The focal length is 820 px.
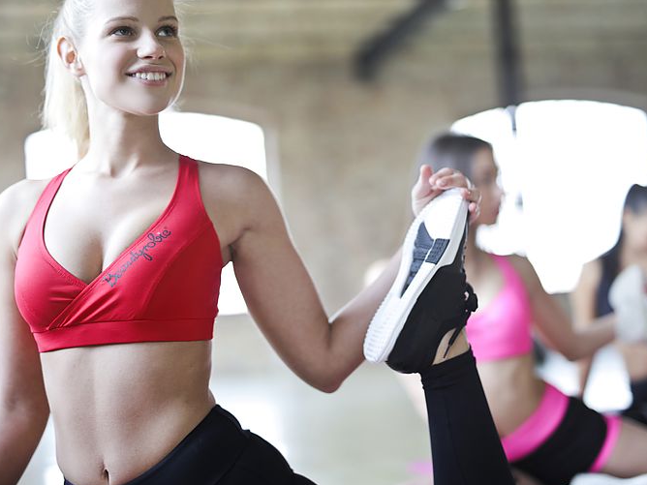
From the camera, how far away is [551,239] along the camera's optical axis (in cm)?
1003

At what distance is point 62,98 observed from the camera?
1322 millimetres

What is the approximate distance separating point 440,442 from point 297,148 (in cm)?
1063

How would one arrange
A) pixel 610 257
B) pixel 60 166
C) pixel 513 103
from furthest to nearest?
pixel 513 103, pixel 610 257, pixel 60 166

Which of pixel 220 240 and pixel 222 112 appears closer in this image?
pixel 220 240

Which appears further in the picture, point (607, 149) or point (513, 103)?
point (607, 149)

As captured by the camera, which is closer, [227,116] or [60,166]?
[60,166]

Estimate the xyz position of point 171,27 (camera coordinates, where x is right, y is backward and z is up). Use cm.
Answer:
(-23, -124, 32)

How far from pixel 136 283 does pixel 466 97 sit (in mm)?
11560

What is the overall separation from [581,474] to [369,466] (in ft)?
7.35

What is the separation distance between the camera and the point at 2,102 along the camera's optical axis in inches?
396

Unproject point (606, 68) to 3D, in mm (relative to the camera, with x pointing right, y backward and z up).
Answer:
(4244, -12480, 2611)

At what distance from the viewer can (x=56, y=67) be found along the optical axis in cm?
131

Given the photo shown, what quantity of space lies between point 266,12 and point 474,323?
26.7 ft

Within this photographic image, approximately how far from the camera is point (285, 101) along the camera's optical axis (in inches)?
462

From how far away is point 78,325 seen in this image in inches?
45.6

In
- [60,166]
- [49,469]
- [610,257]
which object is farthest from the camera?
[49,469]

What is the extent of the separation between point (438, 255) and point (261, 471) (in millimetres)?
418

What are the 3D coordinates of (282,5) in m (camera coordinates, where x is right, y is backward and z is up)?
(-0.47, -9.36, 2.69)

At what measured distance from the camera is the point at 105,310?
3.75 ft

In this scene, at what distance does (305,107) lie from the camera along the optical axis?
38.7 feet

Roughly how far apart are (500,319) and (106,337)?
1.10m

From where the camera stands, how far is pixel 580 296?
3.22m
